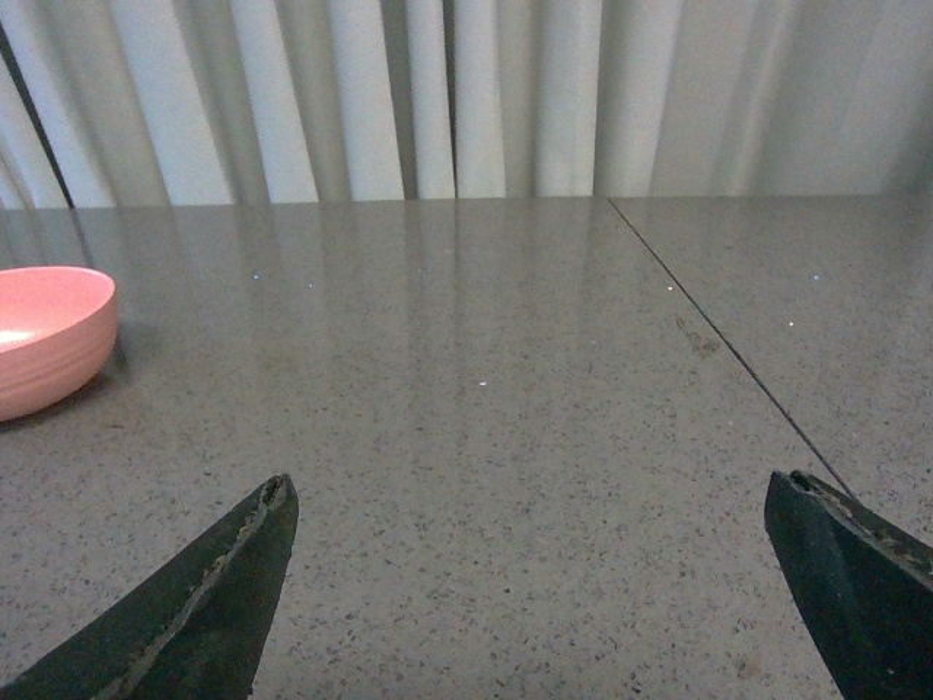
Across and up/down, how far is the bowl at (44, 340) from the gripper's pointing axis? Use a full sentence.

In the end effector's frame, pointing the fingers straight at the bowl at (44, 340) calls for a shift of 22.1 cm left and 6.8 cm down.

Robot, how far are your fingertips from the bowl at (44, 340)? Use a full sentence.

Measured from the fingertips, the bowl is 29.2 cm away.

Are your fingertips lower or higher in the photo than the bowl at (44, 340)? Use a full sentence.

The fingertips are lower in the photo.

